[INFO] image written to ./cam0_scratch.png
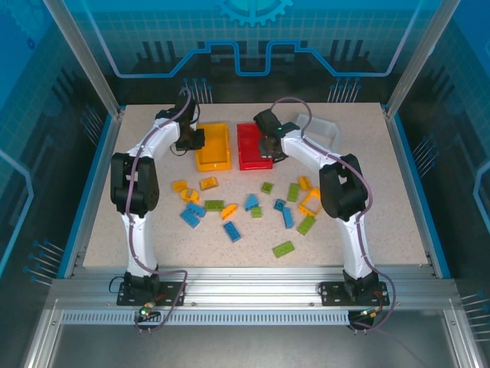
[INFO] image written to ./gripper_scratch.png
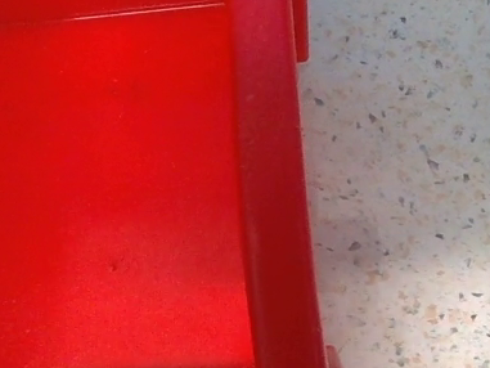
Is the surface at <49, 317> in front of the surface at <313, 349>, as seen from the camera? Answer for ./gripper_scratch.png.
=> nope
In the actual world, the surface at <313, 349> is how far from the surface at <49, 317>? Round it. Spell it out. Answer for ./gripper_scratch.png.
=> eleven centimetres
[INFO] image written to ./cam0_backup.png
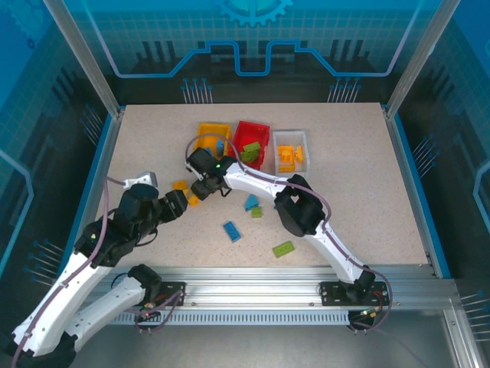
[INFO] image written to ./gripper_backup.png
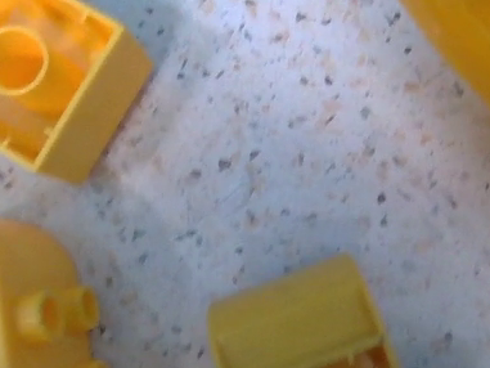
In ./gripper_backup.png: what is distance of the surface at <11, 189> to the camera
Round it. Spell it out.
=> twelve centimetres
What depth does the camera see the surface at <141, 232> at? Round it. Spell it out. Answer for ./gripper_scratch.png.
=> fifteen centimetres
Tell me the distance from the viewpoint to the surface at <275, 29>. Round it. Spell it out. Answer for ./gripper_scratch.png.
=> eight centimetres
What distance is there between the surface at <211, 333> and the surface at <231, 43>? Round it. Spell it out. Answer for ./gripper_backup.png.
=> seven centimetres
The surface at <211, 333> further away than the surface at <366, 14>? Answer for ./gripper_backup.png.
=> nope
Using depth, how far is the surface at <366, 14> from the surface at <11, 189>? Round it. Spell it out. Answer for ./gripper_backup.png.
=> nine centimetres
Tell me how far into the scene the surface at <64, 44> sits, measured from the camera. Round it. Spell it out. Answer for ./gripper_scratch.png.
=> sixteen centimetres
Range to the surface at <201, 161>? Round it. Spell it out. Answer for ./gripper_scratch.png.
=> fifteen centimetres
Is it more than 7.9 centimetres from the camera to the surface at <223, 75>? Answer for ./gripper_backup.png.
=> yep
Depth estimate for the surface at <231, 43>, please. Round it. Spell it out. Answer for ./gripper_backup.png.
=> twelve centimetres
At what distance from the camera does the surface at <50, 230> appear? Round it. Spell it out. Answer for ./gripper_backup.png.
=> twelve centimetres
